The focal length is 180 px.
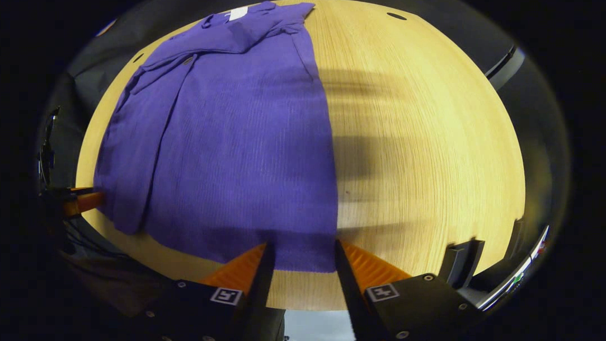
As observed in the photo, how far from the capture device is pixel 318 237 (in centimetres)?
13.5

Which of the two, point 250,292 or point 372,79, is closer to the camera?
point 250,292

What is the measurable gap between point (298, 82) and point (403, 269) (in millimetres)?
233

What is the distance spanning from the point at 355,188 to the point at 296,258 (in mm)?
82

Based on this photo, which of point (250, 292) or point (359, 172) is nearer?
point (250, 292)

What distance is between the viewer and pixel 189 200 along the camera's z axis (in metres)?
0.143

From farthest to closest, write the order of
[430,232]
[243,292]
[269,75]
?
[269,75]
[430,232]
[243,292]

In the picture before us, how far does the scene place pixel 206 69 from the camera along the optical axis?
17.7 centimetres

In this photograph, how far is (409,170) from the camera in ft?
0.475

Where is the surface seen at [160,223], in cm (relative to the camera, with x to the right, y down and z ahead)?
(-15.2, 6.4, 14.1)

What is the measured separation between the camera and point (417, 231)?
0.434 ft

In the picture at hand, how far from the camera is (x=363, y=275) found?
8.7 cm

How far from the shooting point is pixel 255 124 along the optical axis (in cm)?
15.6

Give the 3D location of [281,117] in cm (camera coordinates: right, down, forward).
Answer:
(-1.9, -5.5, 15.6)

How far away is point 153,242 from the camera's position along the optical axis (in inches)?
5.50

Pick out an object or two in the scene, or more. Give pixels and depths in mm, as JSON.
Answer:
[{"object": "purple garment", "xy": [240, 140], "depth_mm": 153}, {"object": "round wooden table", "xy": [425, 134], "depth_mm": 152}]

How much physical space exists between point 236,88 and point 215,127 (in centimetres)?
5.5

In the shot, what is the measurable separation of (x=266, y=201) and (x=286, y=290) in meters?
0.100
